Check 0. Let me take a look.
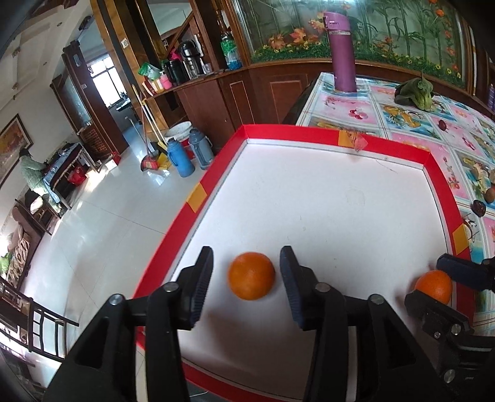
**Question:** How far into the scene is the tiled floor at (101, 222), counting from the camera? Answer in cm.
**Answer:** 157 centimetres.

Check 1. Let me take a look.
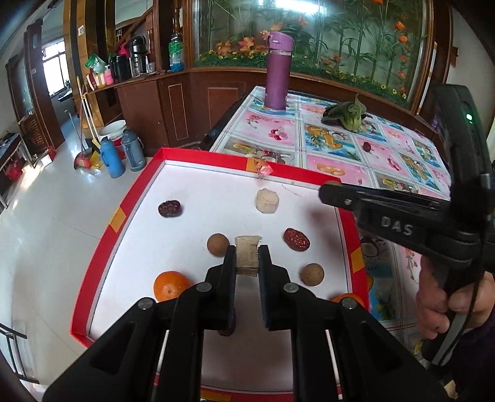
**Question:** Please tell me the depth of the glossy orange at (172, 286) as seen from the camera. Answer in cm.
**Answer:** 13 centimetres.

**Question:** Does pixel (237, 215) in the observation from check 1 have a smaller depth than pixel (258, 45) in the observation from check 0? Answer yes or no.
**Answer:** Yes.

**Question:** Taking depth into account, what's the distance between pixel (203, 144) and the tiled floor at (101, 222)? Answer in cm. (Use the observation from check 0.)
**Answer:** 135 centimetres.

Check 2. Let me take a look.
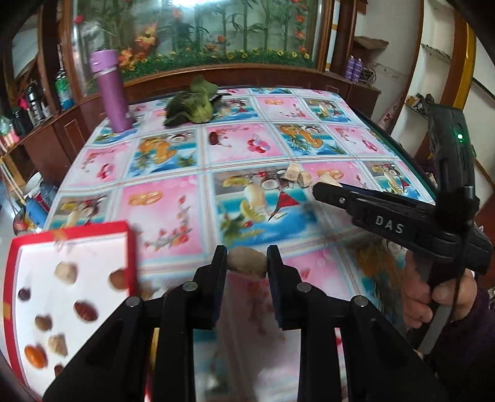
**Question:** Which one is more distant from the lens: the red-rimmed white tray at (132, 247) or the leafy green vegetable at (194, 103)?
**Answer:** The leafy green vegetable.

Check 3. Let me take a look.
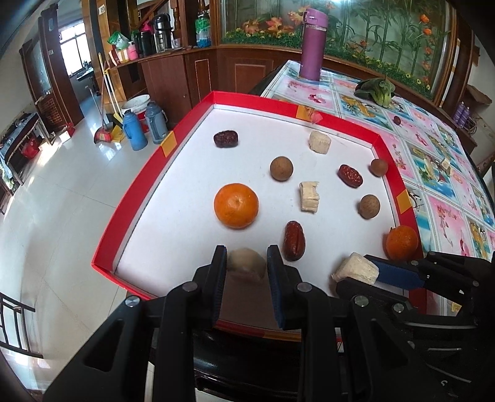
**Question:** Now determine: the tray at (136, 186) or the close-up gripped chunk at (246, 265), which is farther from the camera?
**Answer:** The tray.

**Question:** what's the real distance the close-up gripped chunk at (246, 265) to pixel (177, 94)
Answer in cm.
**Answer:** 152 centimetres.

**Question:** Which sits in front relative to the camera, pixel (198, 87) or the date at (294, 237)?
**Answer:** The date at (294, 237).

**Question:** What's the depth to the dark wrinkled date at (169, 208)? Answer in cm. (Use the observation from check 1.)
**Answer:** 20 centimetres.

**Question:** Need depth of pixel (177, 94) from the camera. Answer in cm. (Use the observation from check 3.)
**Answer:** 123 centimetres.

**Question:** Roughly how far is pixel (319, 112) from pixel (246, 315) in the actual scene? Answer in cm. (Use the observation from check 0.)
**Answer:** 33 centimetres.

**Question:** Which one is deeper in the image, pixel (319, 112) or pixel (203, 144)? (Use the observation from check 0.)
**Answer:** Pixel (203, 144).

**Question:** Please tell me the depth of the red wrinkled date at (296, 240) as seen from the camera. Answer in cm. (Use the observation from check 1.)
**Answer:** 19 centimetres.

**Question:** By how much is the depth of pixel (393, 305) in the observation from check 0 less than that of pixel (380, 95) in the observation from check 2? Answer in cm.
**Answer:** 109 centimetres.

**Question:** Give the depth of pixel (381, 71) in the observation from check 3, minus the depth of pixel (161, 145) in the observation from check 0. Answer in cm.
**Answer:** -98 centimetres.

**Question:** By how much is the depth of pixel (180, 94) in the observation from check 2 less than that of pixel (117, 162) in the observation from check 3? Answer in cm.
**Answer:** 102 centimetres.

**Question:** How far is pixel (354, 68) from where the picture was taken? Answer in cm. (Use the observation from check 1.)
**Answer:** 94 centimetres.

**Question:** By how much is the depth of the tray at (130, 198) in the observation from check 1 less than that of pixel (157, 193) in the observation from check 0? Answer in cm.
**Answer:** 141 centimetres.

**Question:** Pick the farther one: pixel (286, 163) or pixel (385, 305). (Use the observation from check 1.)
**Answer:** Pixel (286, 163).

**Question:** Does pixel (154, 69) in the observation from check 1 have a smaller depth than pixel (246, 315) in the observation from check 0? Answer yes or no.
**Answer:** No.

